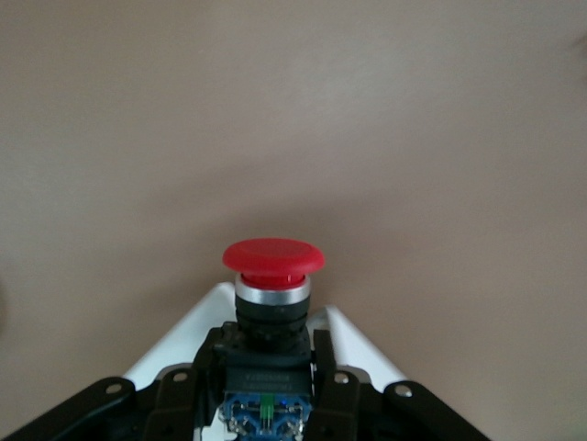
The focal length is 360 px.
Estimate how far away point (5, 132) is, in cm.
41.1
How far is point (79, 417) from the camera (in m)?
0.098
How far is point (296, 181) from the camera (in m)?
0.420
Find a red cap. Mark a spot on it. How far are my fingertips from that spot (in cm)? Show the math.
Where the fingertips would meet: pixel (272, 351), depth ≈ 16.4 cm
Red cap: pixel (276, 264), depth ≈ 13.6 cm
Ahead = object depth - fingertip depth = 13.6 - 16.4 = -2.8 cm
Right of the fingertips ≈ 0.3 cm
Down from the fingertips ≈ -4.4 cm
Straight-line distance = √(ahead² + right² + down²) = √((-2.8)² + 0.3² + (-4.4)²) = 5.2 cm
